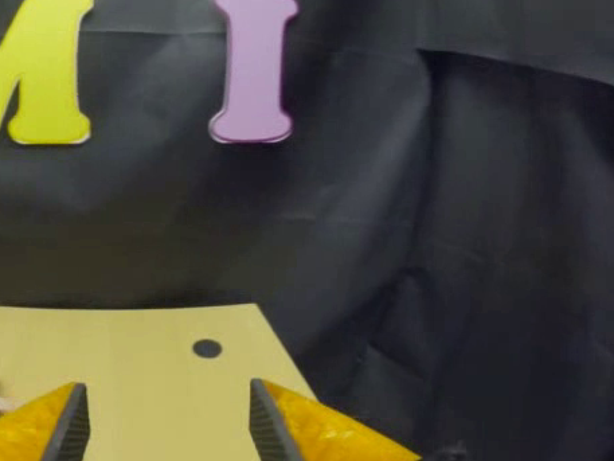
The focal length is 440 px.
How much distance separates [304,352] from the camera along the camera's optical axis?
97.7 cm

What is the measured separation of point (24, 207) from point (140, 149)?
250mm

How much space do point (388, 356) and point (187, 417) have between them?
2.193 ft

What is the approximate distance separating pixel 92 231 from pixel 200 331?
0.291 meters

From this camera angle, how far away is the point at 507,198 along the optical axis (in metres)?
0.831

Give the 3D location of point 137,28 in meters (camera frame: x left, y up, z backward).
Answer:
(0.273, 0.403, -0.614)

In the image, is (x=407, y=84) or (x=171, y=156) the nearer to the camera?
(x=171, y=156)

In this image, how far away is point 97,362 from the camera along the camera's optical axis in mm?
591

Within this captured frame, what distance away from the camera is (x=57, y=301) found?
714 mm

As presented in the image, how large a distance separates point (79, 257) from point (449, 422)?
3.125 feet

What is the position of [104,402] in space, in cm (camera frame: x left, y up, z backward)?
(26.7, -29.0, -50.9)

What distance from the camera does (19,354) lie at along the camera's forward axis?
21.65 inches

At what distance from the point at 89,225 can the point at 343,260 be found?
53.0cm

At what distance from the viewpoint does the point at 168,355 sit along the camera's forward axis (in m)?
0.652

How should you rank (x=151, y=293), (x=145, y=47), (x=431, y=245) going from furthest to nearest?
(x=431, y=245)
(x=151, y=293)
(x=145, y=47)

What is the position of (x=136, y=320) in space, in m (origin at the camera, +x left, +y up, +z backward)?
(0.311, -0.199, -0.733)

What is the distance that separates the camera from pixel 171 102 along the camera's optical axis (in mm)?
664

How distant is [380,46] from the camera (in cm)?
83.7

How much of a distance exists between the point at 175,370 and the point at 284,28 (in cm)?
70.9

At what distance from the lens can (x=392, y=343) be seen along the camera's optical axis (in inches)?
41.65

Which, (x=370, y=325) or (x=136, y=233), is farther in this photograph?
(x=370, y=325)

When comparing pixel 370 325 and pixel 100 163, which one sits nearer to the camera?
pixel 100 163

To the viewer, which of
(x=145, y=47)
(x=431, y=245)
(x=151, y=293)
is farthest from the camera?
(x=431, y=245)
